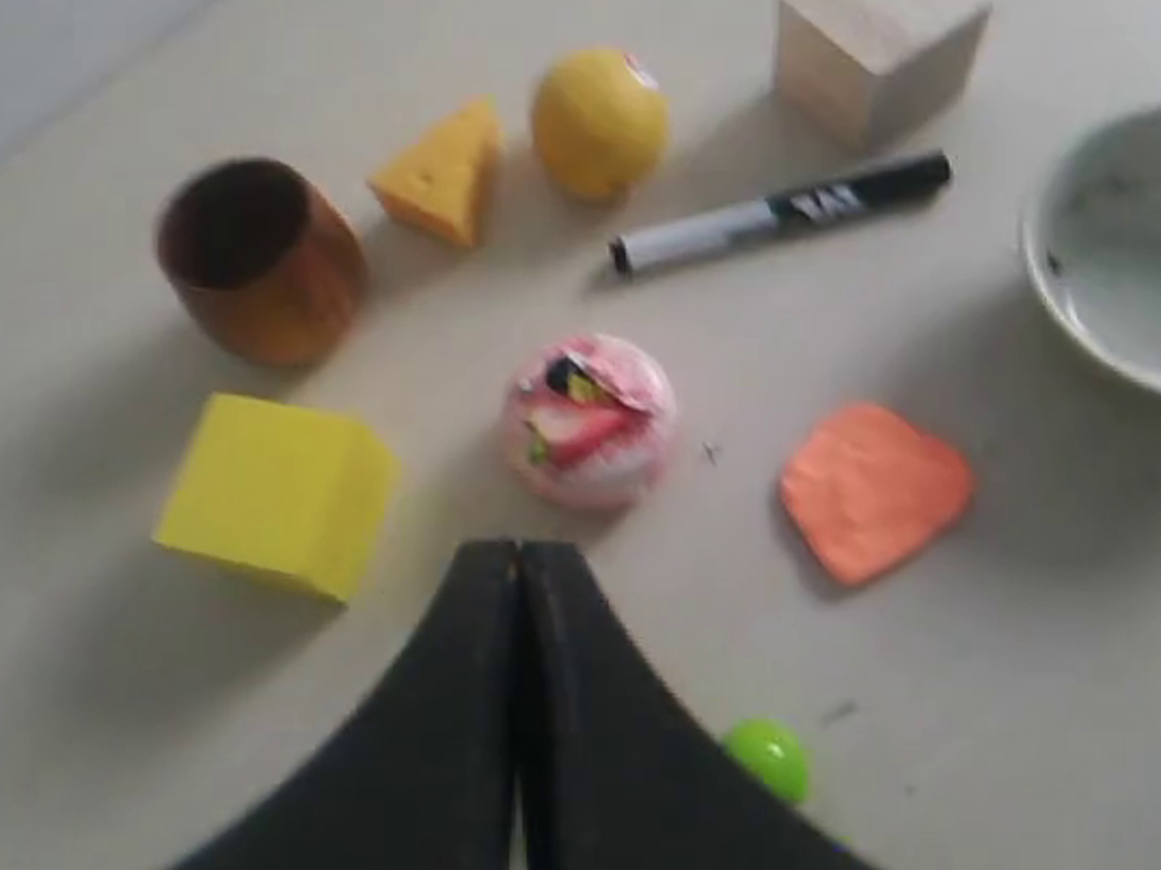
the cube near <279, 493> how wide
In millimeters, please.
I'd say 80 millimeters.
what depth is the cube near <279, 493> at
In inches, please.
That's 15.3 inches.
